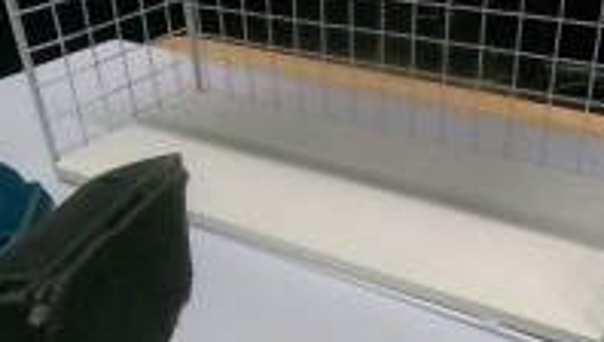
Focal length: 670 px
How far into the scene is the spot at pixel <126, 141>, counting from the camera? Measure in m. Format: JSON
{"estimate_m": 0.528}

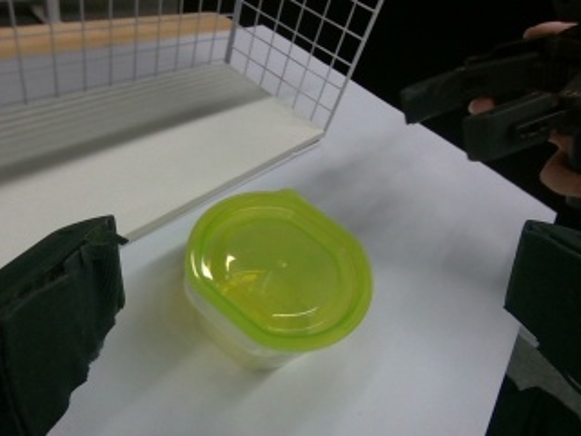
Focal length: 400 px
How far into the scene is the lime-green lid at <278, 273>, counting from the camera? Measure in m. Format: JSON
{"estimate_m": 0.224}

